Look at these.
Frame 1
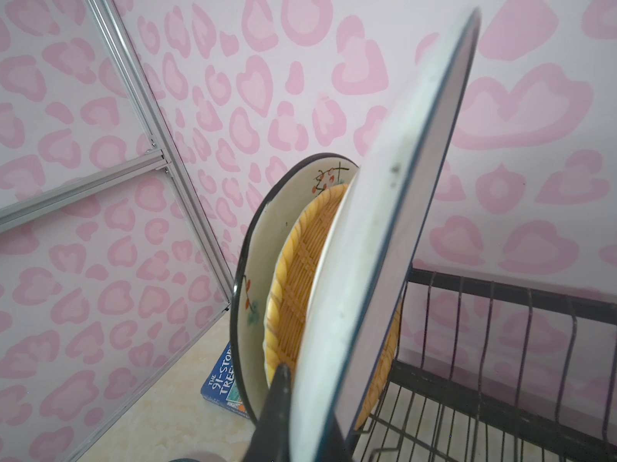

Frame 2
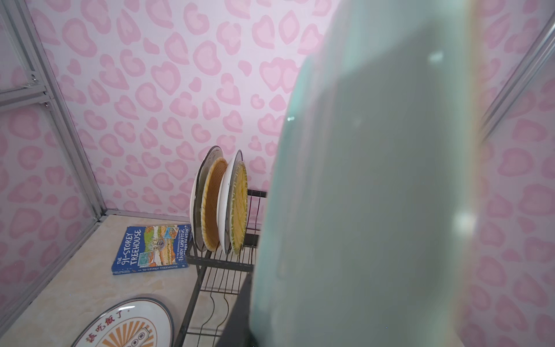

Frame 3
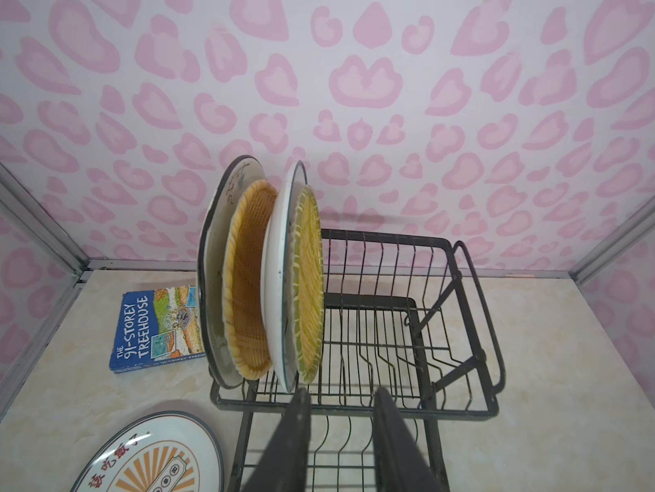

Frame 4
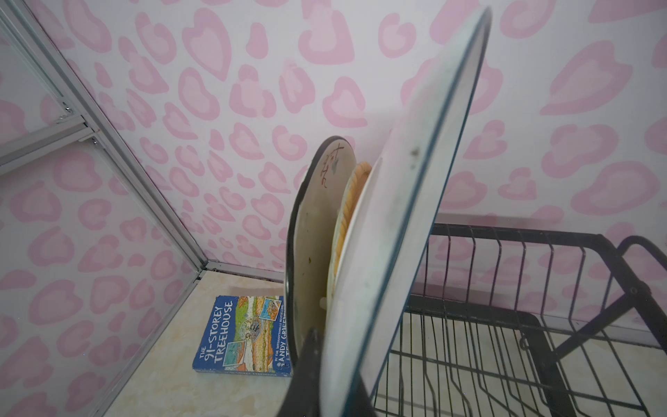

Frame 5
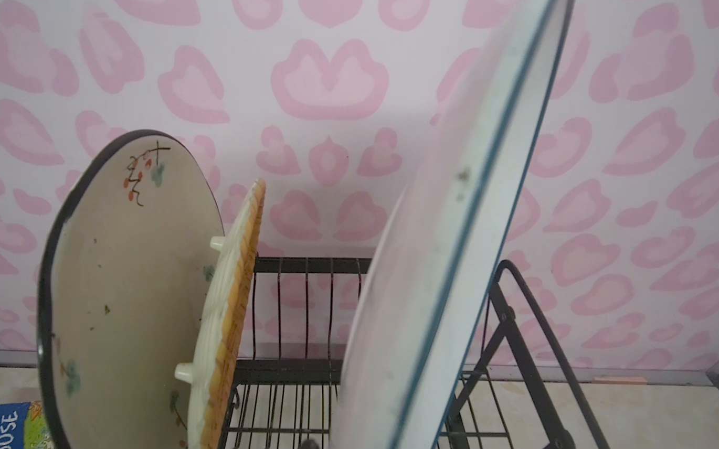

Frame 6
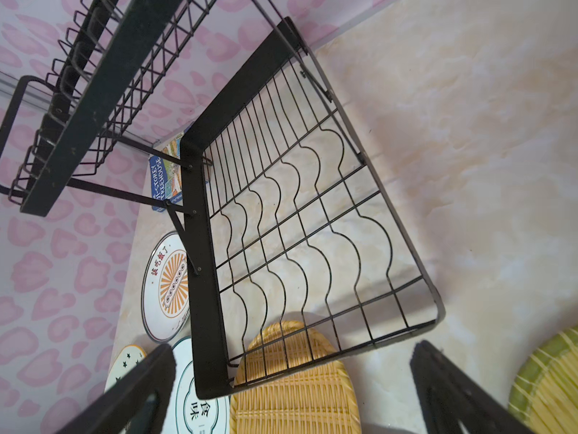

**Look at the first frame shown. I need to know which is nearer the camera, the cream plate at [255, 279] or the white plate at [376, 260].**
white plate

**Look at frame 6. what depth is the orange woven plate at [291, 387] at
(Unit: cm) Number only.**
28.5

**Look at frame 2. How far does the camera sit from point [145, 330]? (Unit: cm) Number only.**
45.4

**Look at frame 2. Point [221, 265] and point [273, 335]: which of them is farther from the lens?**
point [221, 265]

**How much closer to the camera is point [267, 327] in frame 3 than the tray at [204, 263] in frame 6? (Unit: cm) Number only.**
18.6

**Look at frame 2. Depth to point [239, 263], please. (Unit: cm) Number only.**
34.3

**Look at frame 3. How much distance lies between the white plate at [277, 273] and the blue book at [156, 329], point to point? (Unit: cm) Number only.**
45.2

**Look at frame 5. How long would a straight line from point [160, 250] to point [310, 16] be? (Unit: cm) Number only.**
20.9

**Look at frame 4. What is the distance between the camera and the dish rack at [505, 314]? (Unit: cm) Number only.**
36.6

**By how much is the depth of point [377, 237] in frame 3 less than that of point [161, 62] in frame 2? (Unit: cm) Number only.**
12.2

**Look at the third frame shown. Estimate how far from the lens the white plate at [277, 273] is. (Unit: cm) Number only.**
17.8

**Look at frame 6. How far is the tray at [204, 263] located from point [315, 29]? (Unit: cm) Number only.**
40.0

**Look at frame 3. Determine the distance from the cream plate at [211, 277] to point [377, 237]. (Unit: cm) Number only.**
24.0

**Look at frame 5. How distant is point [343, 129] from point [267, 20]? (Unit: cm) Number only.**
10.5

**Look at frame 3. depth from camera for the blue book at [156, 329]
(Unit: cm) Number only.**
51.2

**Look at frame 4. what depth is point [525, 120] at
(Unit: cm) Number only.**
26.3

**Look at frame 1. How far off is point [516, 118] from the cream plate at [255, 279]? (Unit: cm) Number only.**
27.0

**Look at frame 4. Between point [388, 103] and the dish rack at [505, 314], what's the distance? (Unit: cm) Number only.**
35.4

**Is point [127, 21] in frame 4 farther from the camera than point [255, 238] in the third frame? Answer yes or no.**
Yes

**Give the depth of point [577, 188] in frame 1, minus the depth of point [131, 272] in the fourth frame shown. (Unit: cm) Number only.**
-28.7

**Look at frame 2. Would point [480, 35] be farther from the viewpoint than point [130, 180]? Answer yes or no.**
No

